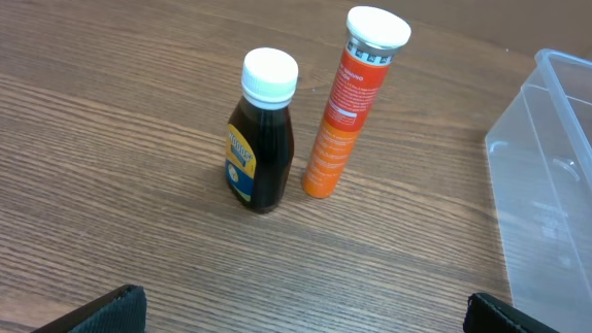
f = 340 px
Question: With 12 o'clock as straight ahead, which is closer to the direction of the container @ (561,134) for a viewer at the camera looking where it looks: 3 o'clock or 9 o'clock? Format: JSON
Answer: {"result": "3 o'clock"}

Question: A horizontal line sweeps down the photo from the top edge. Which of the white cap @ (269,75) or the dark bottle @ (260,139) does it touch first? Format: JSON
Answer: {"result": "the white cap"}

